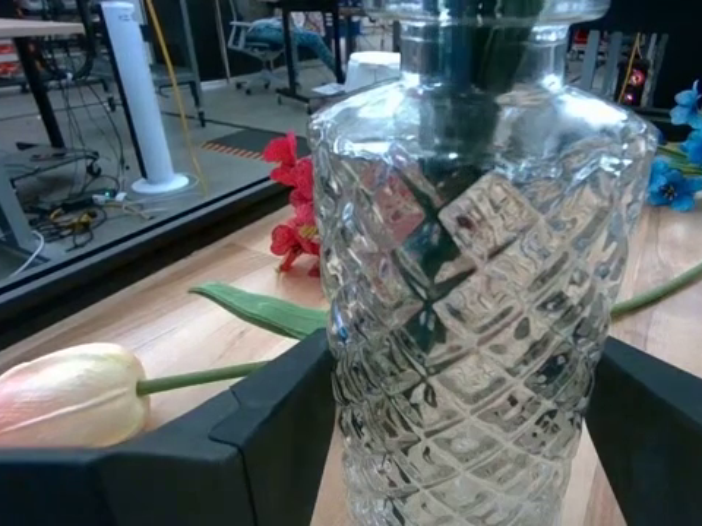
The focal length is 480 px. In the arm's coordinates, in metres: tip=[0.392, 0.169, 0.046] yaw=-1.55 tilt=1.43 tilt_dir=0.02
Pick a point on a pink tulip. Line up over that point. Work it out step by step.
Pink tulip: at (65, 402)
Where the gripper would land: (445, 511)
Gap right in the image: about -0.113 m
Gap up in the image: about 0.016 m
Image right, in the arm's axes = (cos(yaw), sin(yaw)) = (cos(-1.55), sin(-1.55)) = (0.021, -1.000)
Image up, in the arm's axes = (-sin(yaw), cos(yaw)) = (1.000, 0.021)
Move = gap right * image right + gap up * image up = -0.113 * (0.021, -1.000) + 0.016 * (1.000, 0.021) = (0.014, 0.113) m
New position = tip + move = (0.392, 0.169) + (0.014, 0.113) = (0.406, 0.282) m
Length of the move = sqrt(0.014^2 + 0.113^2) = 0.114 m
Lined up already (within 0.02 m)? 0.114 >= 0.02, so no
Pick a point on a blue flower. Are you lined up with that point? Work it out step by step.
Blue flower: at (672, 189)
Where the gripper would land: (445, 511)
Gap right in the image: about 0.176 m
Gap up in the image: about 0.240 m
Image right, in the arm's axes = (cos(yaw), sin(yaw)) = (cos(-1.55), sin(-1.55)) = (0.021, -1.000)
Image up, in the arm's axes = (-sin(yaw), cos(yaw)) = (1.000, 0.021)
Move = gap right * image right + gap up * image up = 0.176 * (0.021, -1.000) + 0.240 * (1.000, 0.021) = (0.244, -0.171) m
New position = tip + move = (0.392, 0.169) + (0.244, -0.171) = (0.636, -0.002) m
Length of the move = sqrt(0.244^2 + (-0.171)^2) = 0.298 m
Lined up (within 0.02 m)? 0.298 >= 0.02, so no
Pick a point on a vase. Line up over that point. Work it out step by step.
Vase: at (480, 174)
Where the gripper would land: (445, 511)
Gap right in the image: about -0.003 m
Gap up in the image: about -0.030 m (measured in the arm's xy plane; from this camera angle, the point appears above the landing spot)
Image right, in the arm's axes = (cos(yaw), sin(yaw)) = (cos(-1.55), sin(-1.55)) = (0.021, -1.000)
Image up, in the arm's axes = (-sin(yaw), cos(yaw)) = (1.000, 0.021)
Move = gap right * image right + gap up * image up = -0.003 * (0.021, -1.000) + (-0.030) * (1.000, 0.021) = (-0.030, 0.002) m
New position = tip + move = (0.392, 0.169) + (-0.030, 0.002) = (0.362, 0.171) m
Length of the move = sqrt((-0.030)^2 + 0.002^2) = 0.030 m
Lined up already (within 0.02 m)? 0.030 >= 0.02, so no
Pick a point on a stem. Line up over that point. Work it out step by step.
Stem: at (152, 386)
Where the gripper would land: (445, 511)
Gap right in the image: about -0.096 m
Gap up in the image: about 0.033 m
Image right, in the arm's axes = (cos(yaw), sin(yaw)) = (cos(-1.55), sin(-1.55)) = (0.021, -1.000)
Image up, in the arm's axes = (-sin(yaw), cos(yaw)) = (1.000, 0.021)
Move = gap right * image right + gap up * image up = -0.096 * (0.021, -1.000) + 0.033 * (1.000, 0.021) = (0.031, 0.097) m
New position = tip + move = (0.392, 0.169) + (0.031, 0.097) = (0.423, 0.266) m
Length of the move = sqrt(0.031^2 + 0.097^2) = 0.102 m
Lined up already (within 0.02 m)? 0.102 >= 0.02, so no
